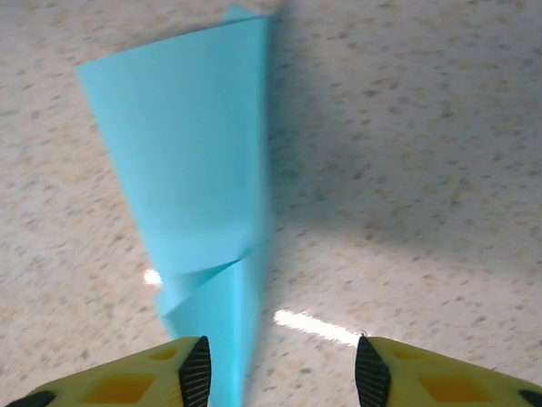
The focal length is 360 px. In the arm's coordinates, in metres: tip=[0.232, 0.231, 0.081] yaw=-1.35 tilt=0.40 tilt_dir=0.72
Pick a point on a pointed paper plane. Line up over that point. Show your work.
Pointed paper plane: pixel (176, 102)
Where the gripper would land: (313, 279)
Error right in the image ≈ -0.059 m
Error up in the image ≈ 0.080 m
Image right, in the arm's axes = (cos(yaw), sin(yaw)) = (cos(-1.35), sin(-1.35)) = (0.219, -0.976)
Image up, in the arm's axes = (-sin(yaw), cos(yaw)) = (0.976, 0.219)
Move = error right * image right + error up * image up = -0.059 * (0.219, -0.976) + 0.080 * (0.976, 0.219) = (0.065, 0.075) m
Goal = tip + move = (0.232, 0.231) + (0.065, 0.075) = (0.297, 0.306) m
Length of the move = sqrt(0.065^2 + 0.075^2) = 0.099 m
Lined up already (within 0.02 m)? 0.099 >= 0.02, so no
